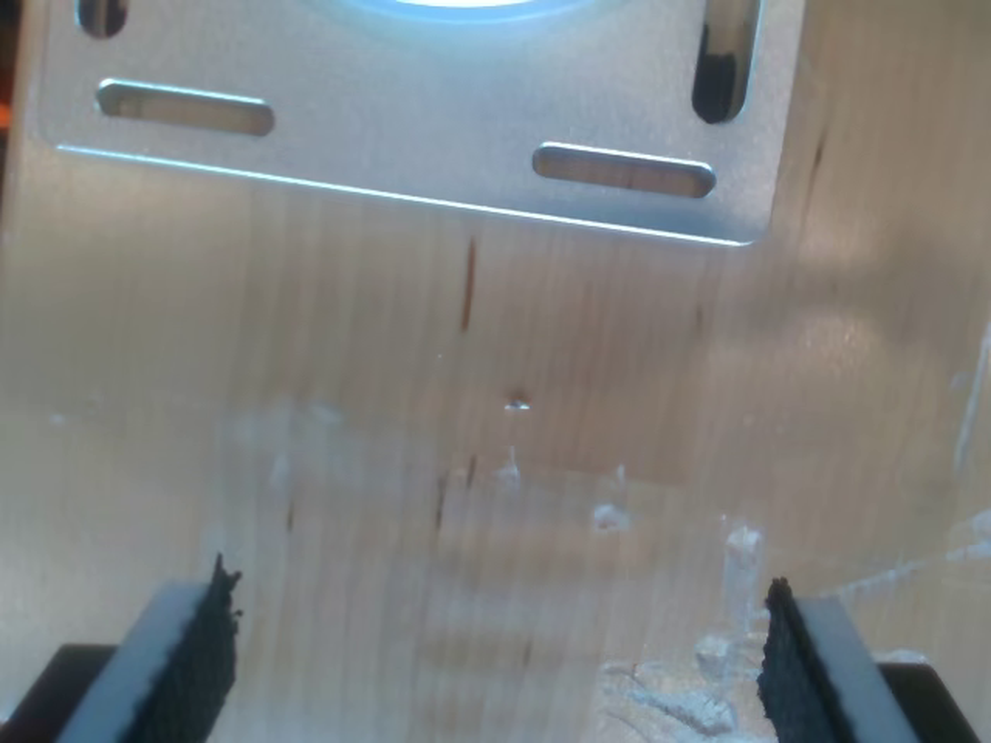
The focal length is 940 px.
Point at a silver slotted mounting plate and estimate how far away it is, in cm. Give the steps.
Pixel: (431, 107)
Endpoints: (41, 123), (784, 123)
Size in pixels = 784 − 41 = 743 px
Real size ≈ 13.0 cm
Distance = focal length × real size / size in pixels = 940 × 13.0 / 743 = 16.4 cm
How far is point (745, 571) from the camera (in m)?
0.175
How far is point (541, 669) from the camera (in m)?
0.179
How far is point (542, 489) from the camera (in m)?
0.175
